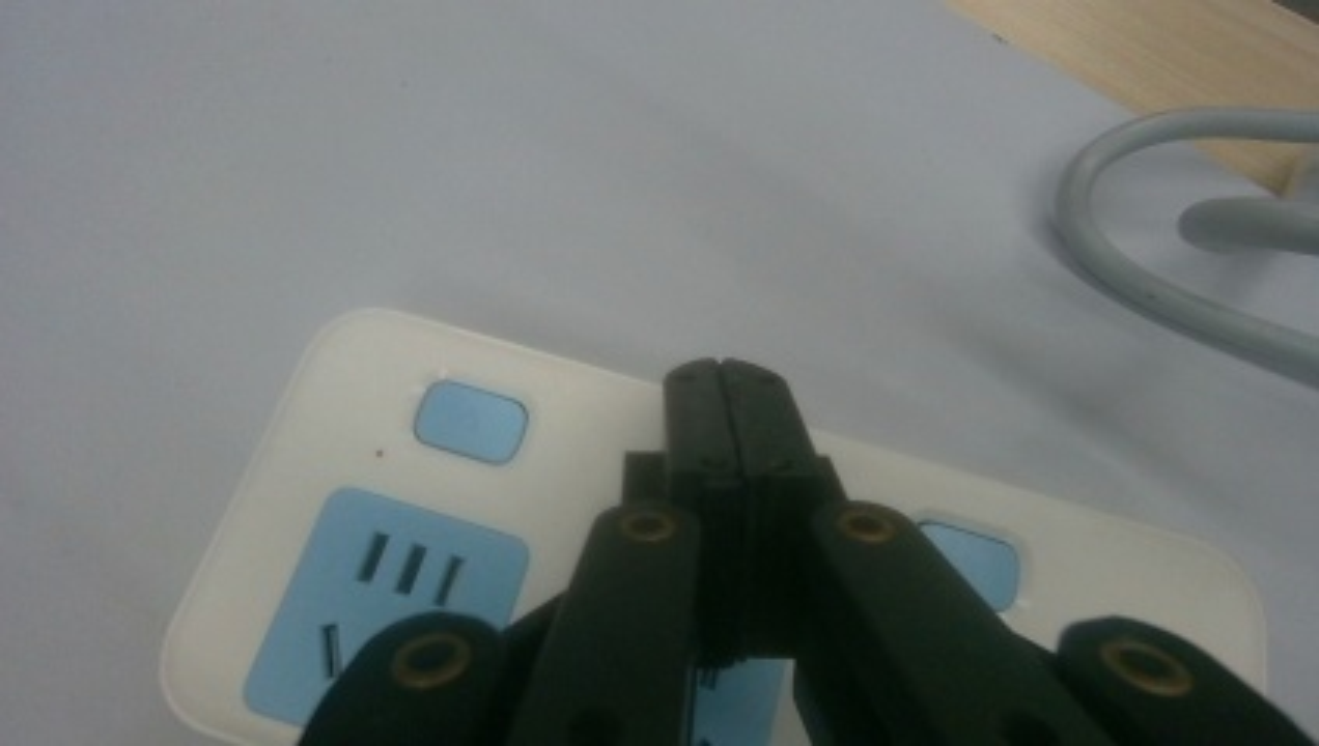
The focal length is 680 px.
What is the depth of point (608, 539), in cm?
6.9
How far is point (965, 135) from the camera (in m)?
0.171
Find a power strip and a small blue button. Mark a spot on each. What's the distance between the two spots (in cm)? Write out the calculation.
Power strip: at (433, 477), depth ~ 10.9 cm
Small blue button: at (468, 418), depth ~ 11.3 cm
Gap across the image ~ 1.0 cm
Depth gap = 11.3 - 10.9 = 0.4 cm
Distance = sqrt(gap across the image**2 + depth gap**2) = sqrt(1.0**2 + 0.4**2) = 1.1 cm
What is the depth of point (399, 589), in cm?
10.4
